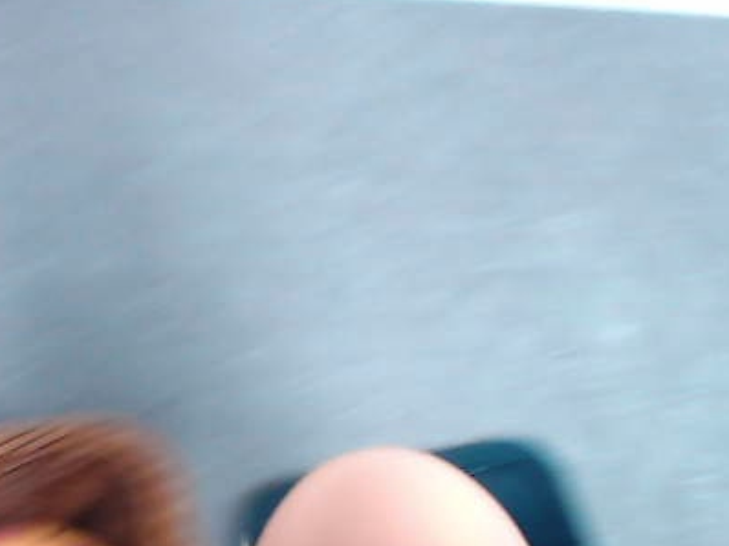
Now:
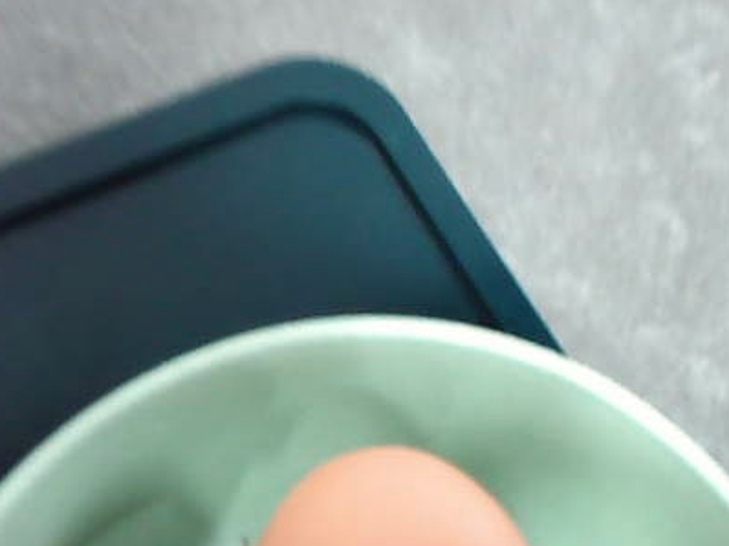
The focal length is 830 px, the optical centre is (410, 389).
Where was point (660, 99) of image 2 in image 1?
[686, 498]
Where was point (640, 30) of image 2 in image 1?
[680, 459]
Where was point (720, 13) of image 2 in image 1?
[721, 460]
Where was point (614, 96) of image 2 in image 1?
[663, 490]
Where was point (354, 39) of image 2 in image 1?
[544, 432]
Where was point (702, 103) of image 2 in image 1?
[706, 505]
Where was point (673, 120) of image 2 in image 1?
[691, 510]
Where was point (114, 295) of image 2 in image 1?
hidden
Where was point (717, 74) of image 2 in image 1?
[715, 491]
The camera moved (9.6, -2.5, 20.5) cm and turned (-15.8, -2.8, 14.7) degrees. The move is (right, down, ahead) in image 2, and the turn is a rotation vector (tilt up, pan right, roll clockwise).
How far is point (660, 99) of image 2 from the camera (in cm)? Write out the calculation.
In image 1: (686, 498)
Lens distortion: small
Corrected for the turn = (686, 498) rotated by (15.8, 2.8, -14.7) degrees = (725, 188)
Disparity in y = 188 - 99 = 89 px
Pixels from centre = 188 - 389 = -201 px
Depth = (focal length × move down - pixels from centre × move ahead) / disparity = (830 × (-2.5) - (-201) × 20.5) / 89 = (-2075 - (-4120.5)) / 89 = 2045.5 / 89 = 23.0 cm
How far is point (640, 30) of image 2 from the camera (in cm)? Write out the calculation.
In image 1: (680, 459)
Lens distortion: small
Corrected for the turn = (680, 459) rotated by (15.8, 2.8, -14.7) degrees = (713, 149)
Disparity in y = 149 - 30 = 119 px
Pixels from centre = 149 - 389 = -240 px
Depth = (focal length × move down - pixels from centre × move ahead) / disparity = (830 × (-2.5) - (-240) × 20.5) / 119 = (-2075 - (-4920)) / 119 = 2845 / 119 = 23.9 cm
